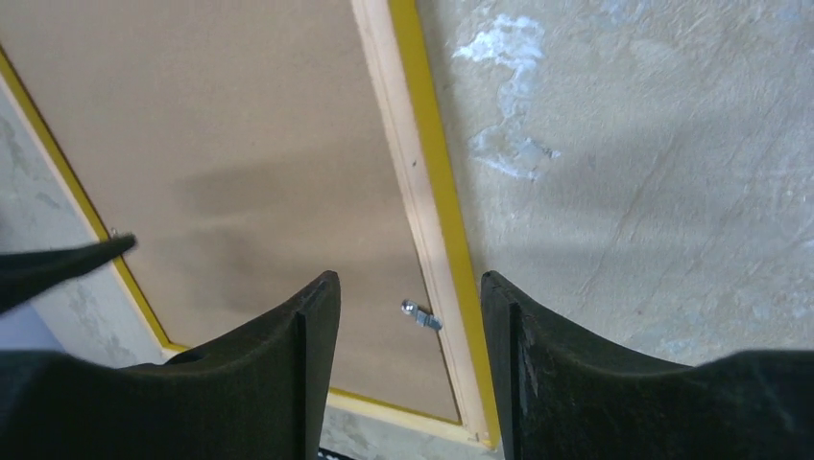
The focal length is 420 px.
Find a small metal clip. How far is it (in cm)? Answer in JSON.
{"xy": [425, 320], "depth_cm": 20.5}
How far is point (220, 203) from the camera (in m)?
0.25
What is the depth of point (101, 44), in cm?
24.8
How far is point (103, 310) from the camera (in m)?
0.47
